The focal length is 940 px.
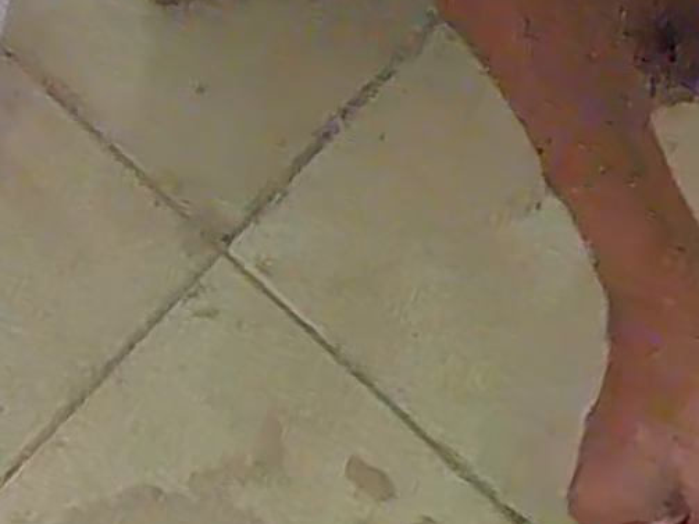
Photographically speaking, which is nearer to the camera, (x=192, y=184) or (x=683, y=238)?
(x=683, y=238)

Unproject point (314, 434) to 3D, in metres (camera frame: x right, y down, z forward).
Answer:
(-0.018, 0.085, 0.488)

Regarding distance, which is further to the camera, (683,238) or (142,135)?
(142,135)

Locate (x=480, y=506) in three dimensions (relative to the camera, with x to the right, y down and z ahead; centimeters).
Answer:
(6.2, 11.6, 48.1)

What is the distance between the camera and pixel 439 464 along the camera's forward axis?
1.592ft

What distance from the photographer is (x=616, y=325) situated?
0.355 m

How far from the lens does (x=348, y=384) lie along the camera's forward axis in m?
0.493

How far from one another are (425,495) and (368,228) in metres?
0.137

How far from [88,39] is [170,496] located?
254 millimetres

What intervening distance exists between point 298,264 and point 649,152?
8.18 inches

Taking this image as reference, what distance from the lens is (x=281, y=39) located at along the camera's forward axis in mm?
518

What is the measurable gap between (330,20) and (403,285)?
0.499 ft

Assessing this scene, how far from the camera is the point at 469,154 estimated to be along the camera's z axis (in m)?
0.516

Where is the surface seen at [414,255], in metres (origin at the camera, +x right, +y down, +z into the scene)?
(0.034, -0.005, 0.511)

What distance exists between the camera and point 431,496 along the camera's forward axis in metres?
0.481

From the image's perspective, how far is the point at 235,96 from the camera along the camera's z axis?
1.702 ft

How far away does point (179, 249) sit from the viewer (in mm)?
508

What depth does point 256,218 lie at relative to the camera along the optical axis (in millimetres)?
505

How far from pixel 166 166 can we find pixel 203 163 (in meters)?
0.021

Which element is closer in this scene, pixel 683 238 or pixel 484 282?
pixel 683 238

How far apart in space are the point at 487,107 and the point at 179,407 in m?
0.228
